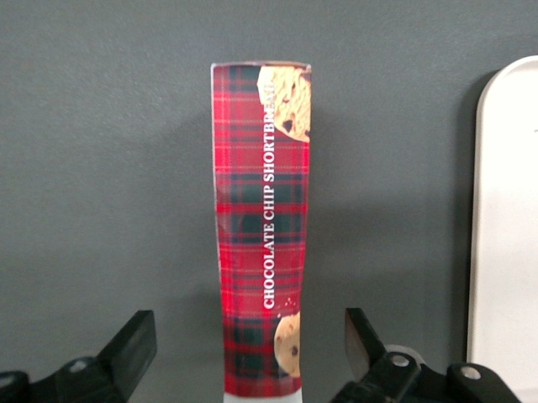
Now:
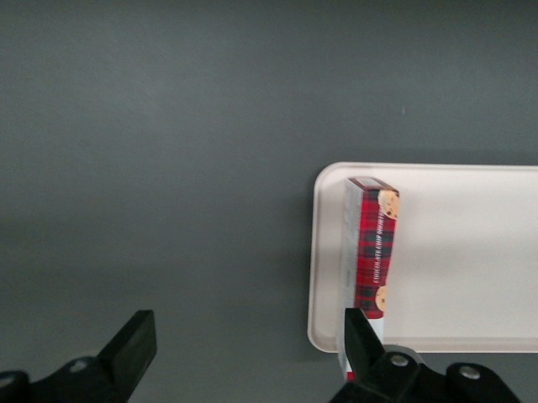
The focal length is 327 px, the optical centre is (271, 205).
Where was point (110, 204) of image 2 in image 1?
[116, 181]
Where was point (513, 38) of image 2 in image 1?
out of view
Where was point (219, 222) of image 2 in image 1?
[321, 199]
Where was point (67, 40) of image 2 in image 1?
out of view
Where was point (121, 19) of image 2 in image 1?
out of view
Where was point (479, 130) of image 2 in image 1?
out of view
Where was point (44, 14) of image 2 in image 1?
out of view
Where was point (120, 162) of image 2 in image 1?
[132, 98]
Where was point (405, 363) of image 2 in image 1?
on the gripper
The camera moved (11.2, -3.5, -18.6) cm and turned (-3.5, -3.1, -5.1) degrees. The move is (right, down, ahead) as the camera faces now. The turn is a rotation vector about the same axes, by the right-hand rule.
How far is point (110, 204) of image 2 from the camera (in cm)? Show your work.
Same point in image 1: (116, 181)
Lens distortion: small
Without the rotation = (116, 181) rotated by (3.5, 3.1, 5.1) degrees = (140, 149)
Shift in y = 149 - 204 = -55 px
Pixels from centre = 149 - 205 = -56 px
Depth = (focal length * move down - pixels from centre * move ahead) / shift = (327 * (-3.5) - (-56) * (-18.6)) / (-55) = (-1144.5 - 1041.6) / (-55) = -2186.1 / (-55) = 39.7 cm
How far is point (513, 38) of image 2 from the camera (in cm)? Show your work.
Same point in image 1: out of view, so can't triangulate
Depth ≈ 36.5 cm
